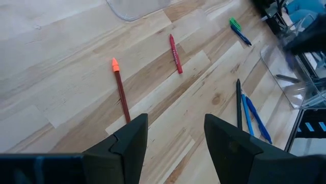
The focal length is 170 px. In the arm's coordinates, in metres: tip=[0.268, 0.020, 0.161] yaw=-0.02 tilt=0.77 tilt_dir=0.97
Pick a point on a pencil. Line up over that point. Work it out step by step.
Pencil: at (120, 89)
Spot straight below the gripper: (118, 133)
Offset right in the image ≈ -0.001 m
Offset up in the image ≈ 0.071 m
Image right, in the arm's axes = (cos(yaw), sin(yaw)) = (cos(-0.02), sin(-0.02)) = (1.000, -0.020)
Image up, in the arm's axes = (-sin(yaw), cos(yaw)) = (0.020, 1.000)
Move = offset right × image right + offset up × image up = -0.001 × (1.000, -0.020) + 0.071 × (0.020, 1.000) = (0.000, 0.071) m
Target = tip + move = (0.268, 0.020) + (0.000, 0.071) = (0.268, 0.091) m
Length of the move = √(0.000² + 0.071²) = 0.071 m
Lined up before moving (within 0.02 m)? 0.071 ≥ 0.02, so no
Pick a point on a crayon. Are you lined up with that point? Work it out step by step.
Crayon: at (175, 52)
Spot straight below the gripper: (118, 133)
Offset right in the image ≈ 0.106 m
Offset up in the image ≈ 0.165 m
Image right, in the arm's axes = (cos(yaw), sin(yaw)) = (cos(-0.02), sin(-0.02)) = (1.000, -0.020)
Image up, in the arm's axes = (-sin(yaw), cos(yaw)) = (0.020, 1.000)
Move = offset right × image right + offset up × image up = 0.106 × (1.000, -0.020) + 0.165 × (0.020, 1.000) = (0.109, 0.163) m
Target = tip + move = (0.268, 0.020) + (0.109, 0.163) = (0.377, 0.183) m
Length of the move = √(0.109² + 0.163²) = 0.196 m
Lined up (within 0.02 m)? 0.196 ≥ 0.02, so no
